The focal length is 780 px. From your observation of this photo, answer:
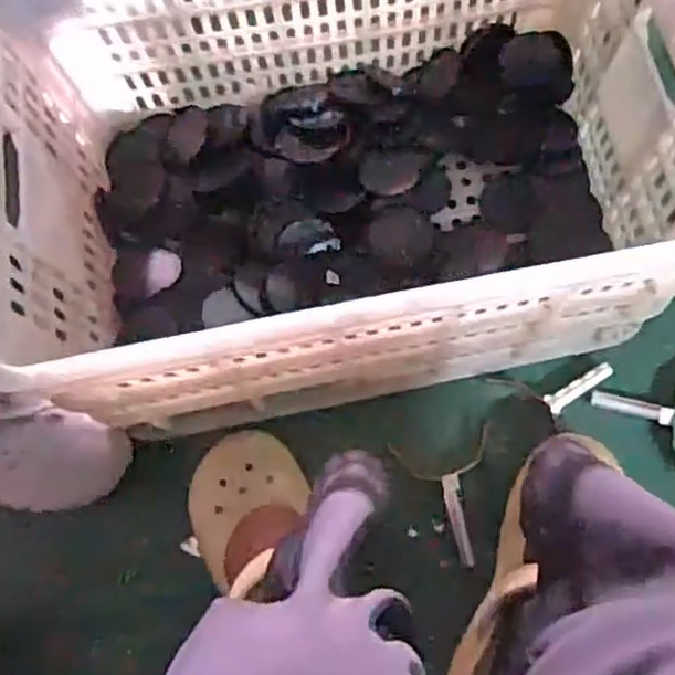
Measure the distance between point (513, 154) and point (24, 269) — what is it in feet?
1.652

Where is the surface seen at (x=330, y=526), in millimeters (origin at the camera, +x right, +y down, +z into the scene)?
(-2, 90, 404)

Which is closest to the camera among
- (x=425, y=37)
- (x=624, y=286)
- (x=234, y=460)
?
(x=624, y=286)

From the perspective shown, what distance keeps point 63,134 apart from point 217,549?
0.397 m

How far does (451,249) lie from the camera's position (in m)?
0.798

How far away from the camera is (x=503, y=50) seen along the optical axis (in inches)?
32.08

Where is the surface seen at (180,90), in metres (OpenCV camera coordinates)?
(-0.166, -0.266, 0.818)

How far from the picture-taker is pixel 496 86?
2.718 feet

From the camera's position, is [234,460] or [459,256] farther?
[459,256]

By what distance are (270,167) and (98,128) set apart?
7.40 inches

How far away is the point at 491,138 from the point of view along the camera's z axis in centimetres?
82.7

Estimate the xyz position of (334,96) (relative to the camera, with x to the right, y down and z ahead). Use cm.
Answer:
(-0.3, -25.7, 80.4)

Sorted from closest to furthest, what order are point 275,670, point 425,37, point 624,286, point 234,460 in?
point 275,670
point 624,286
point 234,460
point 425,37

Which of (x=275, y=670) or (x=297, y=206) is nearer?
(x=275, y=670)

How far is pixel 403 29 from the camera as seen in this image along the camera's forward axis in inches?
30.24

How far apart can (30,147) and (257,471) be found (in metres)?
0.330

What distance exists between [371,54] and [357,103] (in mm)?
55

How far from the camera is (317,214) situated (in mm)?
765

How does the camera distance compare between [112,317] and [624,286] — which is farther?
[112,317]

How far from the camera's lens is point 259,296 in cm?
73.6

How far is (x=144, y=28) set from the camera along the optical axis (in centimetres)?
71.0

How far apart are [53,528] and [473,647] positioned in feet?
1.333

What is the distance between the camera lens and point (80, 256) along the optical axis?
707 mm
